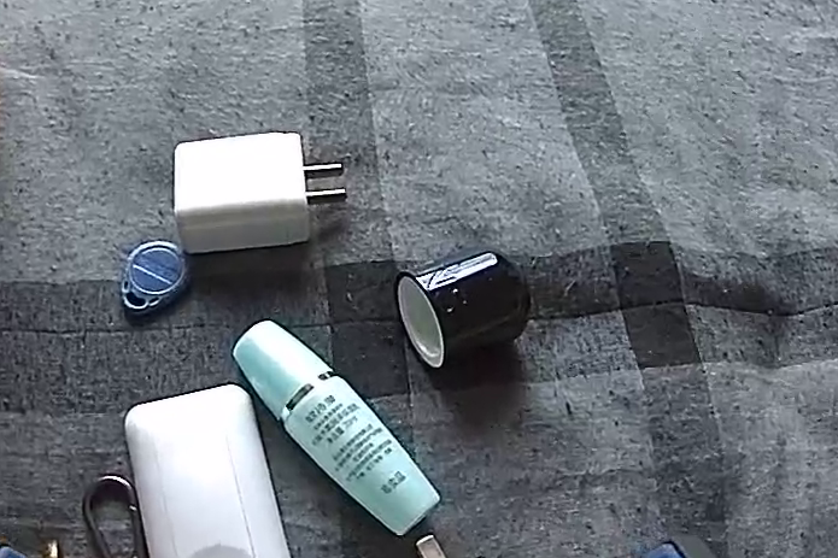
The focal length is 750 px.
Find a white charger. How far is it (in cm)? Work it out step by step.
Pixel: (241, 189)
Endpoints: (253, 133), (265, 250)
Size in pixels = sqrt((265 - 253)^2 + (250 - 133)^2) = 118 px
Real size ≈ 4.7 cm
Depth = focal length * real size / size in pixels = 750 * 4.7 / 118 = 29.9 cm
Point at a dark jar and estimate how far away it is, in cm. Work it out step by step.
Pixel: (463, 310)
Endpoints: (401, 325), (529, 294)
Size in pixels = sqrt((529 - 401)^2 + (325 - 294)^2) = 132 px
Real size ≈ 4.8 cm
Depth = focal length * real size / size in pixels = 750 * 4.8 / 132 = 27.3 cm
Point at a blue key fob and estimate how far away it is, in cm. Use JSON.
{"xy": [152, 270], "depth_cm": 28.1}
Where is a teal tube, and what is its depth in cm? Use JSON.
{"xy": [334, 427], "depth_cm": 24.1}
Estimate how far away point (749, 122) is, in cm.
32.8
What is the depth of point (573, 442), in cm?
26.0
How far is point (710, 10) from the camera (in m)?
0.361
